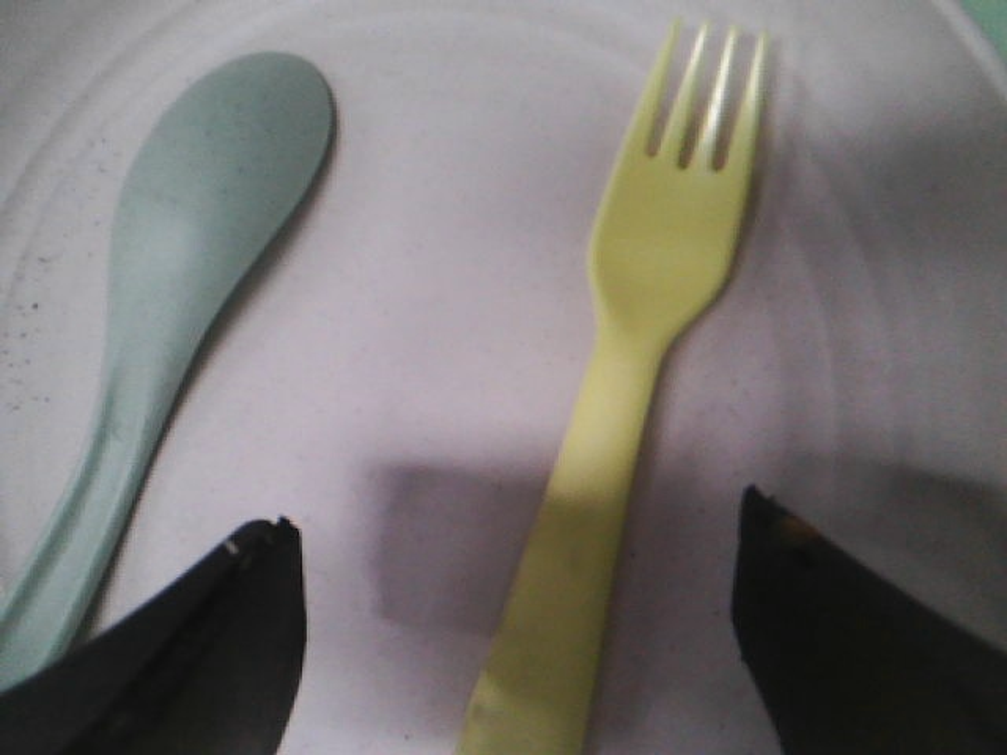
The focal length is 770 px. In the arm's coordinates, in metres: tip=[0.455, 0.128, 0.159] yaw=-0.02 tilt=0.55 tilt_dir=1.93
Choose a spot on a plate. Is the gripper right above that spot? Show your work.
Plate: pixel (379, 397)
Spot straight below the gripper: (542, 557)
Gap right in the picture ≈ -0.034 m
Gap up in the picture ≈ 0.030 m
Picture right, in the arm's axes = (cos(yaw), sin(yaw)) = (cos(-0.02), sin(-0.02)) = (1.000, -0.020)
Picture up, in the arm's axes = (-sin(yaw), cos(yaw)) = (0.020, 1.000)
Move = gap right × picture right + gap up × picture up = -0.034 × (1.000, -0.020) + 0.030 × (0.020, 1.000) = (-0.033, 0.031) m
Target = tip + move = (0.455, 0.128) + (-0.033, 0.031) = (0.422, 0.159) m
Length of the move = √((-0.033)² + 0.031²) = 0.045 m
Lined up (within 0.02 m)? 0.045 ≥ 0.02, so no
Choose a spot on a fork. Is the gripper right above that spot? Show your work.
Fork: pixel (672, 205)
Spot straight below the gripper: (542, 557)
Gap right in the picture ≈ 0.026 m
Gap up in the picture ≈ 0.063 m
Picture right, in the arm's axes = (cos(yaw), sin(yaw)) = (cos(-0.02), sin(-0.02)) = (1.000, -0.020)
Picture up, in the arm's axes = (-sin(yaw), cos(yaw)) = (0.020, 1.000)
Move = gap right × picture right + gap up × picture up = 0.026 × (1.000, -0.020) + 0.063 × (0.020, 1.000) = (0.027, 0.062) m
Target = tip + move = (0.455, 0.128) + (0.027, 0.062) = (0.482, 0.190) m
Length of the move = √(0.027² + 0.062²) = 0.068 m
Lined up (within 0.02 m)? 0.068 ≥ 0.02, so no
